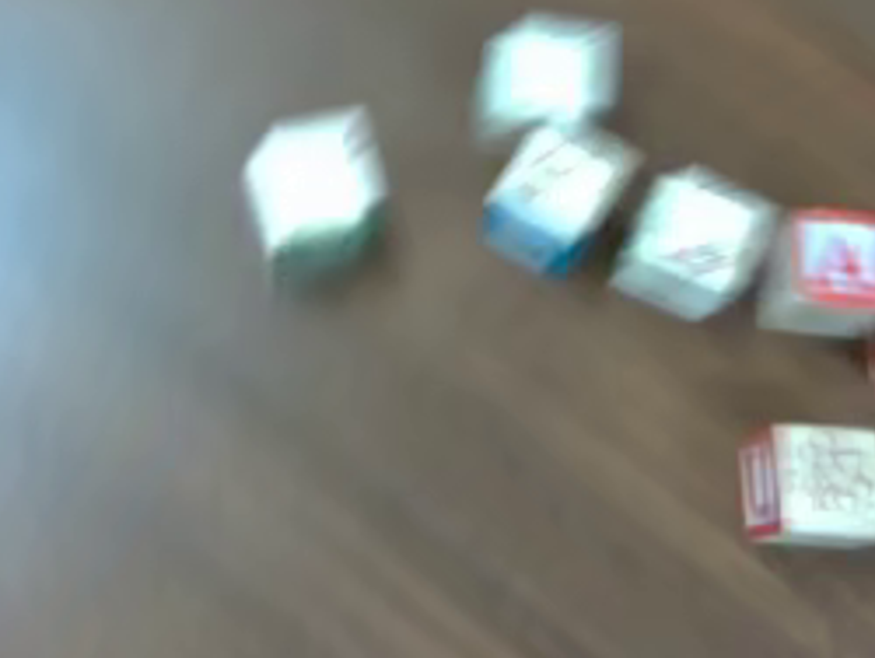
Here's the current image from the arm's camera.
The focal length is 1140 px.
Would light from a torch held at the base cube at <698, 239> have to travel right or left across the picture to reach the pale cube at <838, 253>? right
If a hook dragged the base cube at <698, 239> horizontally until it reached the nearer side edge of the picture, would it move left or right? right
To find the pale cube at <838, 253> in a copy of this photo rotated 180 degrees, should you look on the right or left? left
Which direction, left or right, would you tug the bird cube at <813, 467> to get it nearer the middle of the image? left
